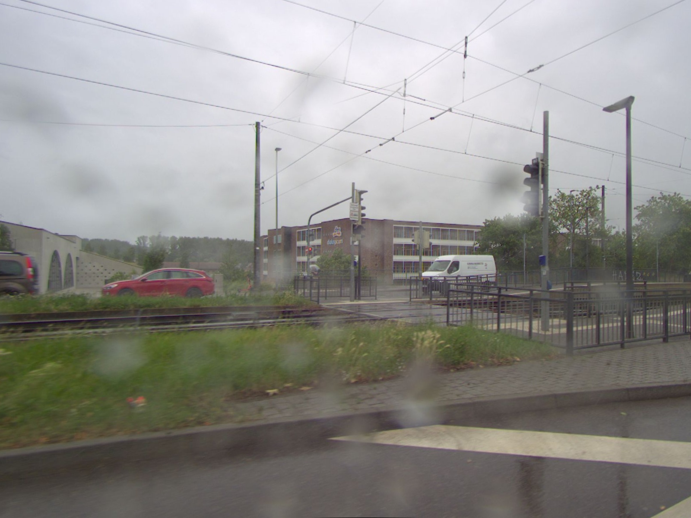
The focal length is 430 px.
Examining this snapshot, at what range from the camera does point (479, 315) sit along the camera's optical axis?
768cm

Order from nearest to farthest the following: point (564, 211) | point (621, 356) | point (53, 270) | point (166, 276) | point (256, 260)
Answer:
1. point (621, 356)
2. point (53, 270)
3. point (166, 276)
4. point (256, 260)
5. point (564, 211)

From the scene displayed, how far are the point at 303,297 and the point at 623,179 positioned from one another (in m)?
9.96

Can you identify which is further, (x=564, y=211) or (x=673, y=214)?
(x=673, y=214)

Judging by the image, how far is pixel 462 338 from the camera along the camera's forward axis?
19.3 feet

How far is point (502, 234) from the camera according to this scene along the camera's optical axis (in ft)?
146

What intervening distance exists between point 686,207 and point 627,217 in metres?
61.7

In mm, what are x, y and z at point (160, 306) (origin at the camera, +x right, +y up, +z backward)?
(-5204, -1293, -12282)

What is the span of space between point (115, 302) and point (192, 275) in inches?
302

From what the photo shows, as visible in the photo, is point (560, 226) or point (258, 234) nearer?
point (258, 234)

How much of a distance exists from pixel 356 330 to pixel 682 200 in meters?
66.0

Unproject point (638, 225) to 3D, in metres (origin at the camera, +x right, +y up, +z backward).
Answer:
(43.29, 4.78, -60.60)

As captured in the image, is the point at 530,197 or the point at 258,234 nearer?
the point at 530,197

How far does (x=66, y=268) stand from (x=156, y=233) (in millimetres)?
25299

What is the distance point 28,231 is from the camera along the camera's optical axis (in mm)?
77700

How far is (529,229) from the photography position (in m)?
47.5

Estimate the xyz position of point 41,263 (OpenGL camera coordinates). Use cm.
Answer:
(-983, -13, -1434)

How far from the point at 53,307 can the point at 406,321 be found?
30.1ft

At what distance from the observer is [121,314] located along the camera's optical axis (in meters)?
11.4

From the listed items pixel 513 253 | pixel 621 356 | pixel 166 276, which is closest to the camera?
pixel 621 356

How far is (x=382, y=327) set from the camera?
685 centimetres

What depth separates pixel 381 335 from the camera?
6571mm

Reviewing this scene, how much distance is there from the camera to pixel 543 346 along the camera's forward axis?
621 centimetres
